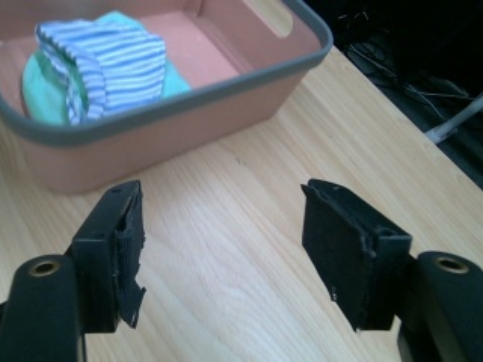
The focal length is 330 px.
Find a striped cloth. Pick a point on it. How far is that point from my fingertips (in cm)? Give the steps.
Where the fingertips would meet: at (221, 199), depth ≈ 11.2 cm
Striped cloth: at (107, 55), depth ≈ 29.0 cm
Ahead = object depth - fingertip depth = 29.0 - 11.2 = 17.8 cm
Right of the fingertips ≈ -8.6 cm
Down from the fingertips ≈ -11.8 cm
Total distance = sqrt(ahead^2 + right^2 + down^2) = sqrt(17.8^2 + (-8.6)^2 + (-11.8)^2) = 23.0 cm
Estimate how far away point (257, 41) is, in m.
0.350
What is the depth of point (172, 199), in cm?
26.6
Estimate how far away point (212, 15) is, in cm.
38.7
